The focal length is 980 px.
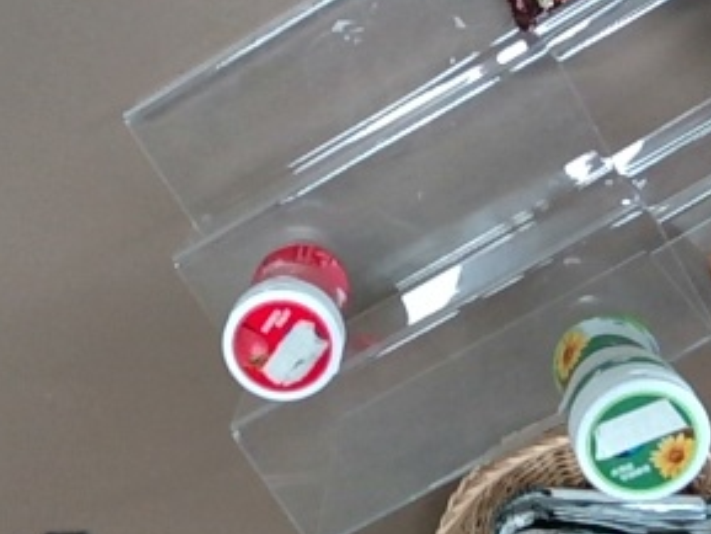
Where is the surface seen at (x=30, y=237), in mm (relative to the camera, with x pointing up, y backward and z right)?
(18, -597, -191)

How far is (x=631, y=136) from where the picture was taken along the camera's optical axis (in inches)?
22.03

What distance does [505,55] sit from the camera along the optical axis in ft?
1.772

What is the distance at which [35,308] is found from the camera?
611 millimetres

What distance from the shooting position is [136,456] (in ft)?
2.088

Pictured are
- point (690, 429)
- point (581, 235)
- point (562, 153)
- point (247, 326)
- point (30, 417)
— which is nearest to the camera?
point (690, 429)

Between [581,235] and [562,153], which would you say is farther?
[562,153]

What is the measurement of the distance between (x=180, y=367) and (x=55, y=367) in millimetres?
76

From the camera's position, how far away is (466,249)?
22.69 inches

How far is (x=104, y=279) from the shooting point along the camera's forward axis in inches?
23.71

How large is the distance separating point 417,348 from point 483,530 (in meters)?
0.136

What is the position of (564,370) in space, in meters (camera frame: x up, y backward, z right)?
(-0.044, -0.411, 0.089)

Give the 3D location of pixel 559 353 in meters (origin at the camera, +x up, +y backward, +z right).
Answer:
(-0.038, -0.432, 0.091)

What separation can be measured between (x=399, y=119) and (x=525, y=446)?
204mm

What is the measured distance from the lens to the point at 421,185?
56.9cm

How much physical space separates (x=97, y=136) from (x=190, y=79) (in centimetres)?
6.6

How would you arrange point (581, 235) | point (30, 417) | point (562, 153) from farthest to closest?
point (30, 417), point (562, 153), point (581, 235)

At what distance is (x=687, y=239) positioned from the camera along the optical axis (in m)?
0.546

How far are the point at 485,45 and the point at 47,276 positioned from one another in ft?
0.964

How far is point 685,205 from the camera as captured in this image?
0.555 metres

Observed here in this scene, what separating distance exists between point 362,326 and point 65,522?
9.82 inches

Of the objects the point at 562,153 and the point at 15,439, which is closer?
the point at 562,153

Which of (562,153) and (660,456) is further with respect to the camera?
(562,153)
